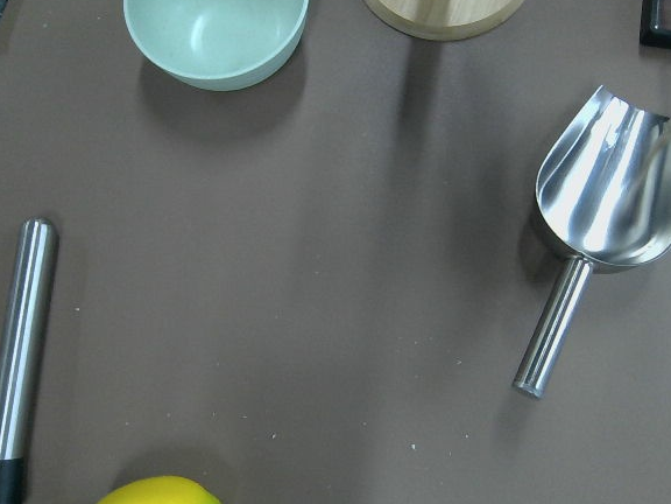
### How much distance lies between the surface at 348,240 and the surface at 181,124, point to point? Report lengths in cm.
16.4 cm.

### What's the straight distance from the surface at 385,385 over to the surface at 543,83? Report lengths in cm.
26.0 cm.

### From the viewpoint of this shot, is the surface at 92,363 under 99 cm away? Answer yes or no.
Yes.

